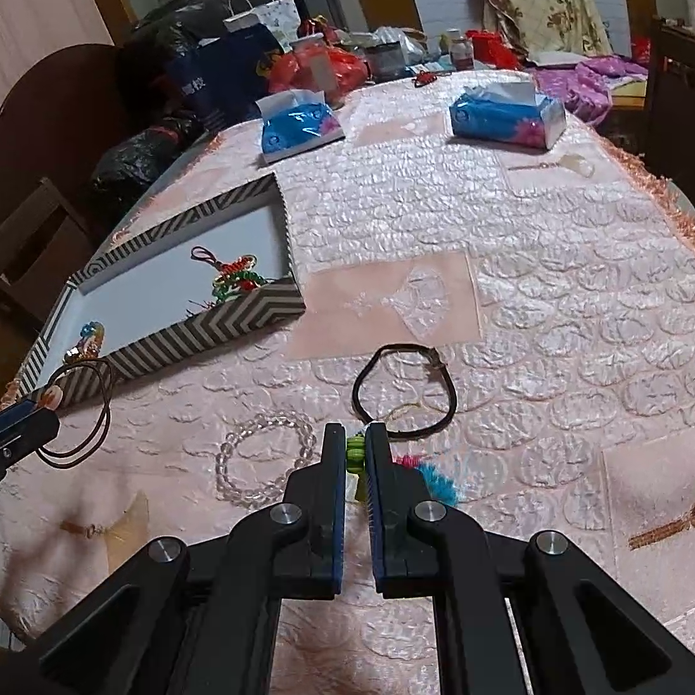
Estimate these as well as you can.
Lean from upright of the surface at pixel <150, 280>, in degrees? 89
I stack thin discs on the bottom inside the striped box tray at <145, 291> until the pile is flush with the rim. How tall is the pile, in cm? 3.3
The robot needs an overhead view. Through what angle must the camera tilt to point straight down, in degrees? 43
